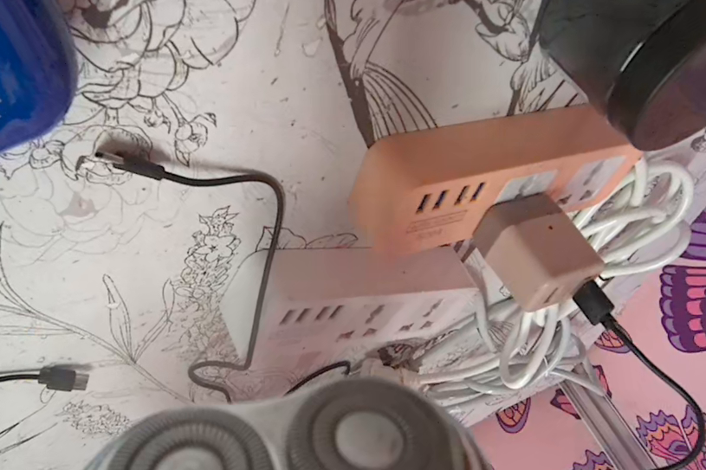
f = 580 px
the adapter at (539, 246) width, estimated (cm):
4.5
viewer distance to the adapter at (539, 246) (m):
0.274
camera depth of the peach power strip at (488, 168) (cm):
26.9
